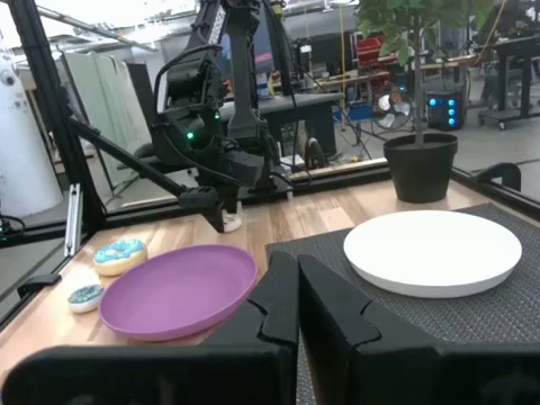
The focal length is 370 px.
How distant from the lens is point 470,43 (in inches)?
147.70

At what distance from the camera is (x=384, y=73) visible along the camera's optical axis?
3579 mm

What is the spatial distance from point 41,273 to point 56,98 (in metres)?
0.323

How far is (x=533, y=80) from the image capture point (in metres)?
4.015

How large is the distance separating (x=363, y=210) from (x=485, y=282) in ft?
0.908

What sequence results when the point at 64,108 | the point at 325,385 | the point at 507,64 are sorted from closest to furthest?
1. the point at 325,385
2. the point at 64,108
3. the point at 507,64

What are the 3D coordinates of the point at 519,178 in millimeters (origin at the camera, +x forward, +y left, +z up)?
(622, -422, 41)

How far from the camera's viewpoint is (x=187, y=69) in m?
0.525

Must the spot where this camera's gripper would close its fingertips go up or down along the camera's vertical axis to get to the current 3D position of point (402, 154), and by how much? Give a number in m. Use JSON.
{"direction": "up", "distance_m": 0.097}

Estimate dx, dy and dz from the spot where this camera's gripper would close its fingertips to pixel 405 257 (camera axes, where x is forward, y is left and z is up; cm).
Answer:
(34.9, -16.1, -4.9)

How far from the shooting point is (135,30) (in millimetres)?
3563

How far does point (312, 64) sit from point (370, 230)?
3.354 m

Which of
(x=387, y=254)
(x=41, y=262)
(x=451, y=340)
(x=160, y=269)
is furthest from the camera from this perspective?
(x=41, y=262)

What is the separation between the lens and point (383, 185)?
0.735 meters

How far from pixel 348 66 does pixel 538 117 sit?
198.3 cm

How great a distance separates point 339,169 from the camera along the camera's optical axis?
82.9 centimetres

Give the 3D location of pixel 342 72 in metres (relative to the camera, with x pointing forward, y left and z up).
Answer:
(3.571, -0.704, 1.263)

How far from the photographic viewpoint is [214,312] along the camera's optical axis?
411 mm

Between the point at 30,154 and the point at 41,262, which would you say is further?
the point at 30,154

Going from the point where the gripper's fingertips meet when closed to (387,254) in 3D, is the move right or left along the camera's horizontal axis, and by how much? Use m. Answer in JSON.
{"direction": "right", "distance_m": 0.143}

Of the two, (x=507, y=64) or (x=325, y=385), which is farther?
(x=507, y=64)

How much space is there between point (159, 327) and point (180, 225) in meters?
0.332

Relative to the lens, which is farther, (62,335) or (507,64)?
(507,64)

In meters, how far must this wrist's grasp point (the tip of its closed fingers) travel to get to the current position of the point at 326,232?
0.472

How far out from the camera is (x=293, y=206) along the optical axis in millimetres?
711

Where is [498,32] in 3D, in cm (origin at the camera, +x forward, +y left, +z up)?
(372.6, -231.9, 172.8)

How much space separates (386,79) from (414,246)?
3543mm
